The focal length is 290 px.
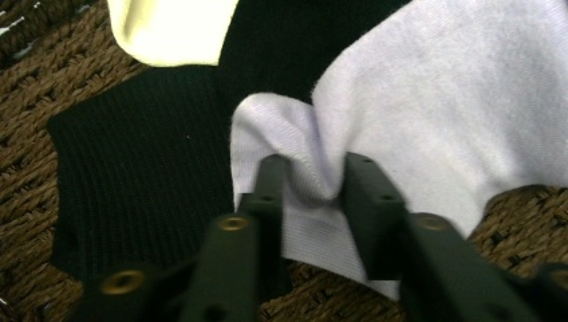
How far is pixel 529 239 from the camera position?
113 mm

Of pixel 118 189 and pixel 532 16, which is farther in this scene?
pixel 118 189

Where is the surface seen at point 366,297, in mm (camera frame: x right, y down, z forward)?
(33, 55, 117)

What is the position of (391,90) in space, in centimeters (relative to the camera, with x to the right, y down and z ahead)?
(3.3, -2.1, 8.8)

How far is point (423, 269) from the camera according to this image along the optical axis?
59 millimetres

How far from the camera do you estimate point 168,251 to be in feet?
0.332

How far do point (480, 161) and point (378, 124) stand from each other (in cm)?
3.4

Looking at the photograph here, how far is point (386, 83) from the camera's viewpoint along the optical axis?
8.8 centimetres

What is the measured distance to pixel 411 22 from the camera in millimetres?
81

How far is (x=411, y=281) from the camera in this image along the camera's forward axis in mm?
66

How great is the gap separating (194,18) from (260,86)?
42mm

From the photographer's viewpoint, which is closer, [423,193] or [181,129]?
[423,193]

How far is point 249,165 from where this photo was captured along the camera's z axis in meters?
0.097

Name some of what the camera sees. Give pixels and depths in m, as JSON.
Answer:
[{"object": "black cloth", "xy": [139, 153], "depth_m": 0.119}, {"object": "lavender cloth", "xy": [444, 121], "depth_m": 0.089}]

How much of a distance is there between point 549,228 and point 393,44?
9.7 cm

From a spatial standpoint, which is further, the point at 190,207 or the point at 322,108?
the point at 190,207

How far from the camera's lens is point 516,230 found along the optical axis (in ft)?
0.372
